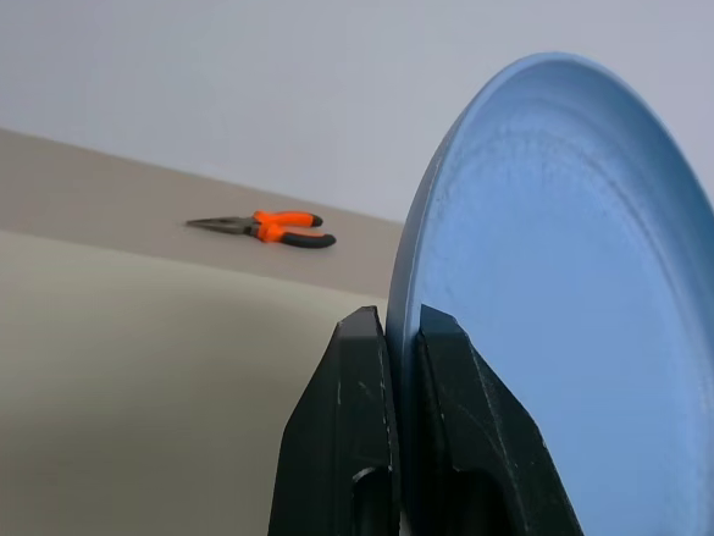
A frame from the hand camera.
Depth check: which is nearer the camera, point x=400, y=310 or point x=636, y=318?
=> The closer one is point x=400, y=310.
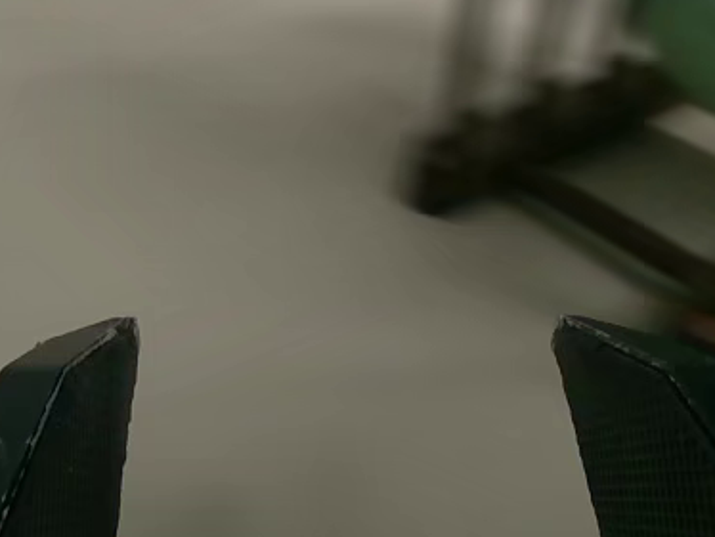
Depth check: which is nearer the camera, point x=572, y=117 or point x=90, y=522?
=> The closer one is point x=90, y=522.
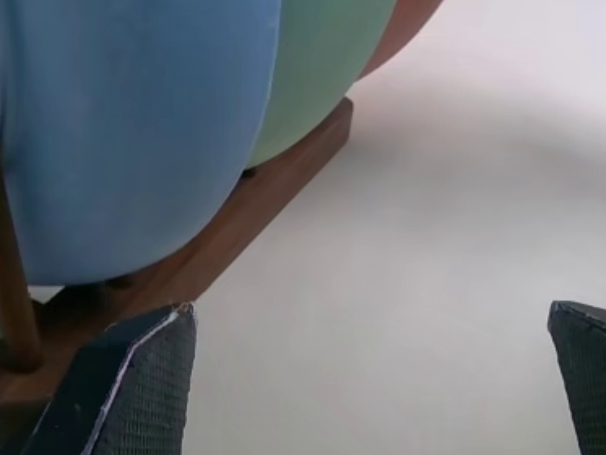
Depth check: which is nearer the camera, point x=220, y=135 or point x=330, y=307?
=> The closer one is point x=220, y=135.
